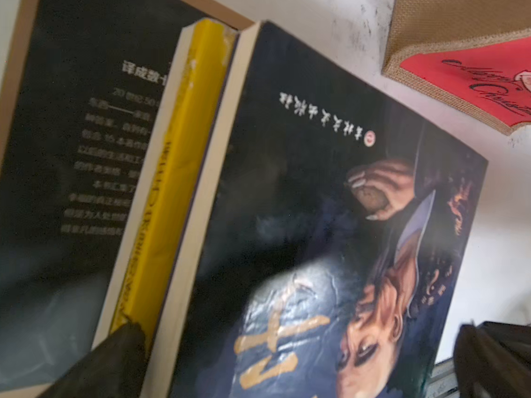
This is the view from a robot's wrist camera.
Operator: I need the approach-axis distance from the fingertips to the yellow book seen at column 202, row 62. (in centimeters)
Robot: 3.9
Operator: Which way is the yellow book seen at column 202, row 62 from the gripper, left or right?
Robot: left
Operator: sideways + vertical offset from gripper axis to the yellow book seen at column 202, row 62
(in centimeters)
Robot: 3.1 left, 7.0 up
